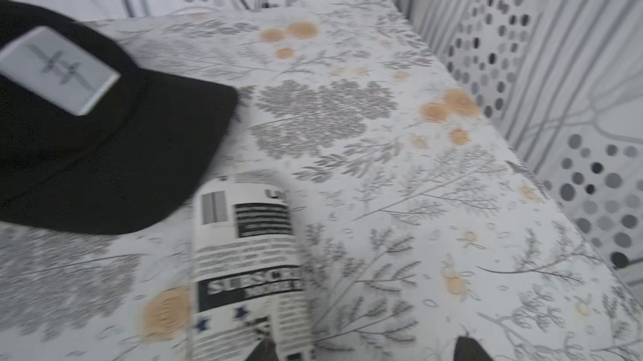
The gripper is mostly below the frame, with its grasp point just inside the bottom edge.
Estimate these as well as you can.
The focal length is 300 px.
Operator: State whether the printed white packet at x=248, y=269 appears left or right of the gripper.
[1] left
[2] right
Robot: 1
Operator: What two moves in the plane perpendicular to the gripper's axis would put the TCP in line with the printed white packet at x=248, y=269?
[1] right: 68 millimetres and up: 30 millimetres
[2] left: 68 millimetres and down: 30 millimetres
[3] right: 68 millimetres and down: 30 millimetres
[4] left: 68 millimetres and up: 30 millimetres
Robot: 2
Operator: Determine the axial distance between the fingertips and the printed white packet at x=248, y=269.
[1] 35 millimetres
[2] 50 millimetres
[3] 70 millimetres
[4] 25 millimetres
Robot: 3
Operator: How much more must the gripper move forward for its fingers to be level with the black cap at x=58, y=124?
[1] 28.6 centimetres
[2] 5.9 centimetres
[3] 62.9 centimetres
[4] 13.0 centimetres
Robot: 4
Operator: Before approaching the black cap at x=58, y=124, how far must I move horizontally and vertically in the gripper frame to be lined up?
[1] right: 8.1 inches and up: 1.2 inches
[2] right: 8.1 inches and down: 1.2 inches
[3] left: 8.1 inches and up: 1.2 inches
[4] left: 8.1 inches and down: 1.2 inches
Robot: 3
